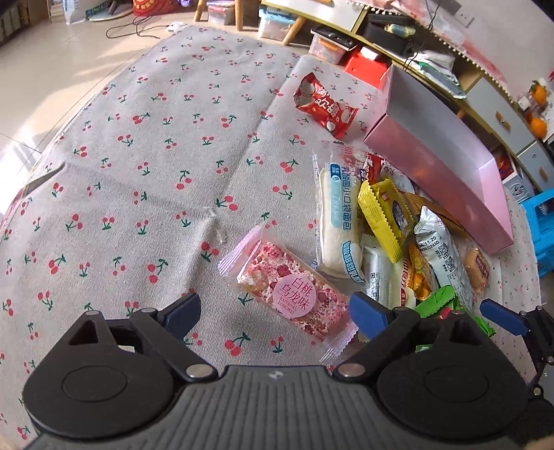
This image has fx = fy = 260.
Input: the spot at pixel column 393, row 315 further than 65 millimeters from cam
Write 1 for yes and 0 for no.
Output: 1
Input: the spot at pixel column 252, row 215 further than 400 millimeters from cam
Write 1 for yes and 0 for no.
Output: 0
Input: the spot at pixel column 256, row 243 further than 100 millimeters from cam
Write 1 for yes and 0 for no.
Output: 1
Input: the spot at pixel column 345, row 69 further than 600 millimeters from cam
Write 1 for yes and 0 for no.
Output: 1
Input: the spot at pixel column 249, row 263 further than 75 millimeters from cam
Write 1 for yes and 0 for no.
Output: 1
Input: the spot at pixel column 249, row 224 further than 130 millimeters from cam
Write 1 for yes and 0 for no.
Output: 1
